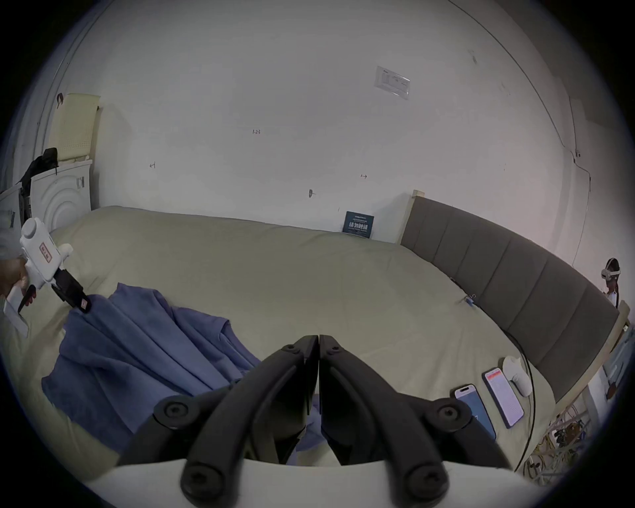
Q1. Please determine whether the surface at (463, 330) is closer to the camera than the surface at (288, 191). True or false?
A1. true

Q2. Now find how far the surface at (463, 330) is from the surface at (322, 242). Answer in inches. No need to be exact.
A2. ~24 inches

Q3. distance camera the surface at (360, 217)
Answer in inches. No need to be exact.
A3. ~42 inches

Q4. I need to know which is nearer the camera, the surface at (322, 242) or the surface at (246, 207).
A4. the surface at (322, 242)

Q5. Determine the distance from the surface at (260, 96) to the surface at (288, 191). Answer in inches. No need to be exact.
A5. ~22 inches

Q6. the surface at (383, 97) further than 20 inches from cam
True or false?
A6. true

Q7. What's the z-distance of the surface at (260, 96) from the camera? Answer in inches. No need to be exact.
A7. ~28 inches

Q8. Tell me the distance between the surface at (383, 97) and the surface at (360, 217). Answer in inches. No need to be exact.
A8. ~29 inches

